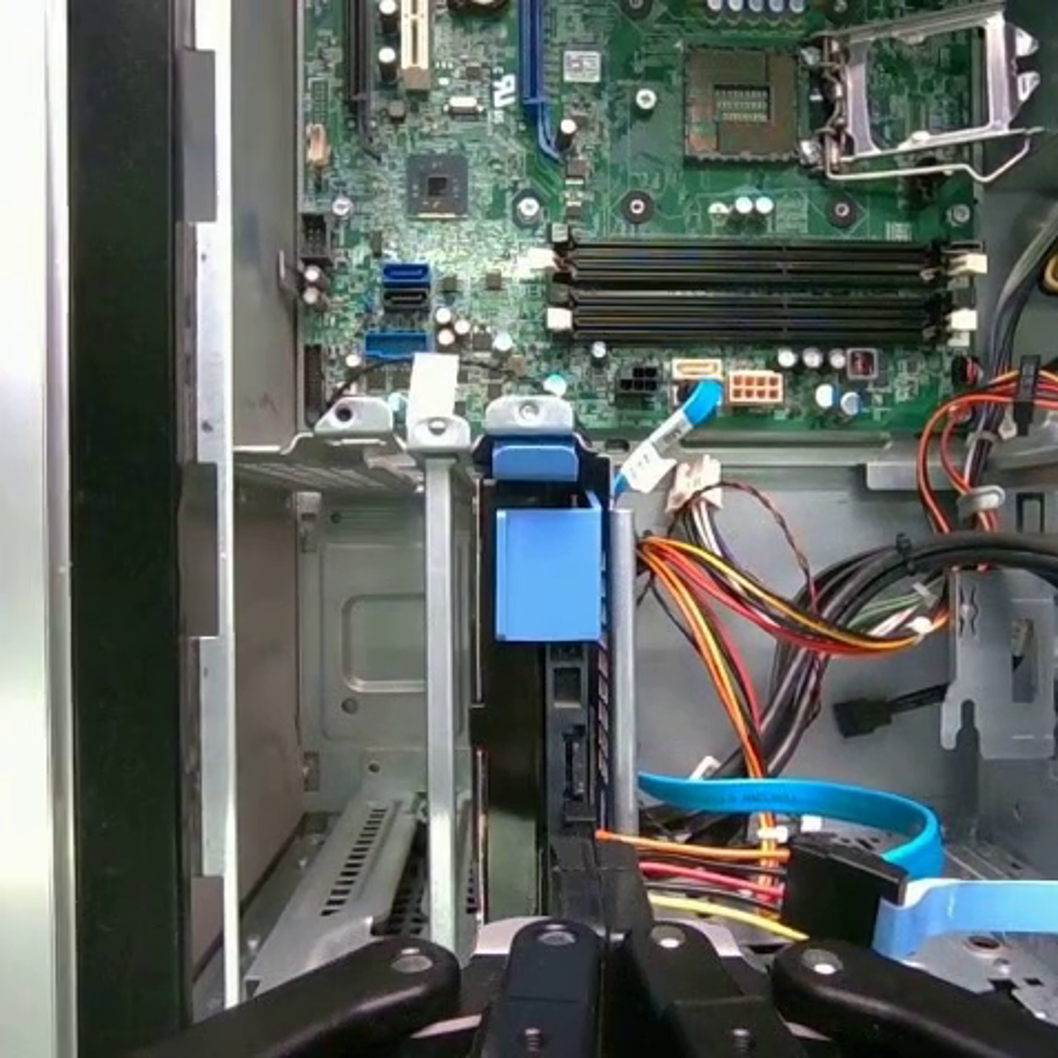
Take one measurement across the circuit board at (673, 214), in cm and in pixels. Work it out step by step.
Actual span ≈ 23.9 cm
Edges: (304, 214), (972, 214)
Apparent span = 972 − 304 = 668 px
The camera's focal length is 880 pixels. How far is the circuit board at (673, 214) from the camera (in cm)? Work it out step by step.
Distance from the camera = focal length × actual span / apparent span = 880 × 23.9 / 668 = 31.5 cm
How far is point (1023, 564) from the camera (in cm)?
25.5
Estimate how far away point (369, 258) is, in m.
0.310
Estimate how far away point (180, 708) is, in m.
0.156
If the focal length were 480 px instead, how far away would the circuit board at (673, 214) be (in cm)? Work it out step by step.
Distance from the camera = focal length × actual span / apparent span = 480 × 23.9 / 668 = 17.2 cm
